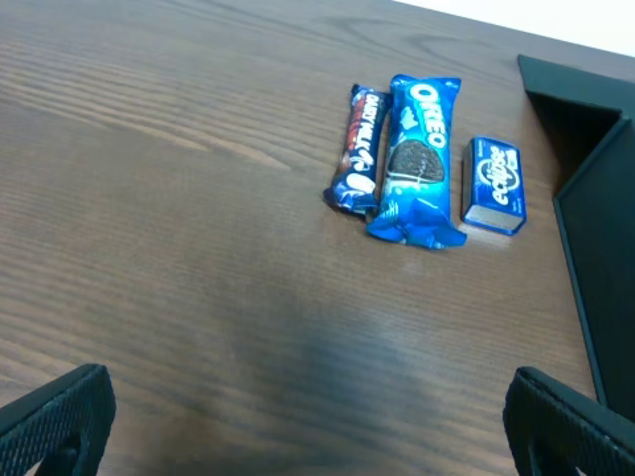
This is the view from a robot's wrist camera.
required lateral move for the Oreo packet at <413, 222> - right
fingertips to the Oreo packet at <413, 222> along approach axis - 16.7 centimetres
